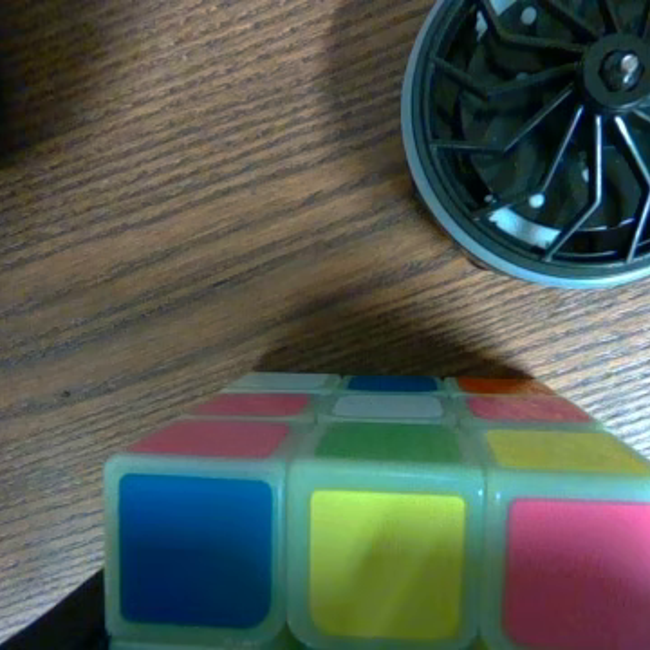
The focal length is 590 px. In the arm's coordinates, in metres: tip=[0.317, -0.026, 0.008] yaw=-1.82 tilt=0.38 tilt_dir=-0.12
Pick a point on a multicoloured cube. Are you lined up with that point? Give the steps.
Multicoloured cube: pixel (358, 511)
Where the gripper would land: (371, 497)
Error right in the picture ≈ 0.001 m
Error up in the picture ≈ 0.019 m (measured in the arm's xy plane; from this camera angle, the point appears below the landing spot)
Picture right, in the arm's axes = (cos(yaw), sin(yaw)) = (cos(-1.82), sin(-1.82)) = (-0.247, -0.969)
Picture up, in the arm's axes = (-sin(yaw), cos(yaw)) = (0.969, -0.247)
Move = error right * picture right + error up * picture up = 0.001 * (-0.247, -0.969) + 0.019 * (0.969, -0.247) = (0.018, -0.006) m
New position = tip + move = (0.317, -0.026) + (0.018, -0.006) = (0.335, -0.032) m
Length of the move = sqrt(0.018^2 + (-0.006)^2) = 0.019 m
Lined up (within 0.02 m)? 0.019 < 0.02, so yes
